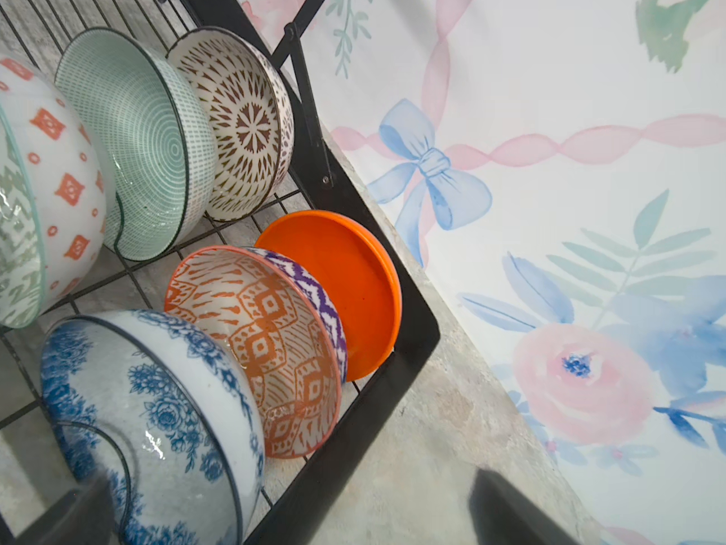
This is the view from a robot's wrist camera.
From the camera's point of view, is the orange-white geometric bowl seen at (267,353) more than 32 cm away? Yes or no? no
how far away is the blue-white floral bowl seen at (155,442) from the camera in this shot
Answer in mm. 185
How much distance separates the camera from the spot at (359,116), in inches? 17.1
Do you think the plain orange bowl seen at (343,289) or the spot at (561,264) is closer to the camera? plain orange bowl seen at (343,289)
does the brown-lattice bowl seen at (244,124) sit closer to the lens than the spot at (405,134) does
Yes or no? yes
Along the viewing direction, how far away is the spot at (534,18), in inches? 13.4
